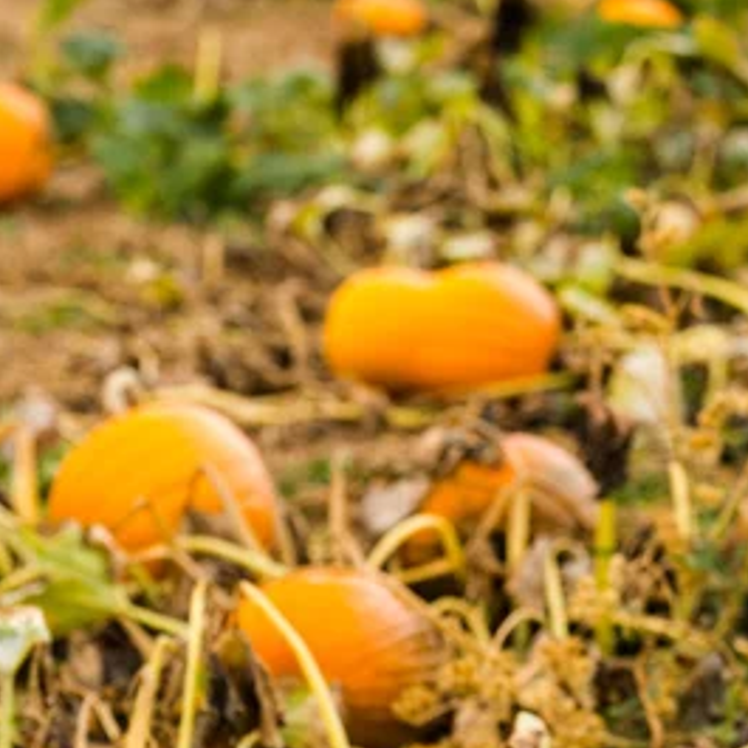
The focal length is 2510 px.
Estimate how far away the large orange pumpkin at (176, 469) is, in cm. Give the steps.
Edges: (47, 499), (274, 492)
Physical size ≈ 32.0 cm
Size in pixels = √((274 − 47)² + (499 − 492)²) = 227 px
Distance = focal length × physical size / size in pixels = 2510 × 32.0 / 227 = 353.8 cm
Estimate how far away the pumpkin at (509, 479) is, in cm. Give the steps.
Edges: (425, 498), (596, 499)
Physical size ≈ 24.8 cm
Size in pixels = √((596 − 425)² + (499 − 498)²) = 171 px
Distance = focal length × physical size / size in pixels = 2510 × 24.8 / 171 = 364.0 cm
